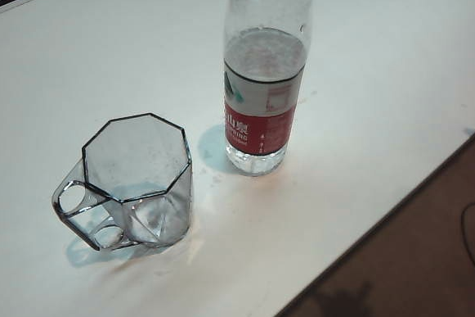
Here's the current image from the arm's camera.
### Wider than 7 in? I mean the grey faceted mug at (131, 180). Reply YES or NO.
NO

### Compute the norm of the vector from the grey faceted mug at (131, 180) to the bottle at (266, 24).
about 7.4 in

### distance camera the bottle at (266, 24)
about 10.2 in

